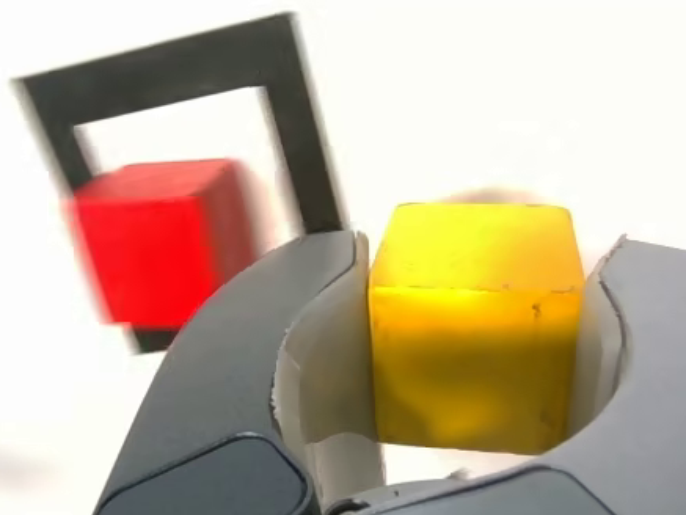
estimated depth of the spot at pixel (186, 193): 17.0 cm
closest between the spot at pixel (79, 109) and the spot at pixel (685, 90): The spot at pixel (685, 90)
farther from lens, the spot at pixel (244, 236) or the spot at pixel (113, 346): The spot at pixel (113, 346)
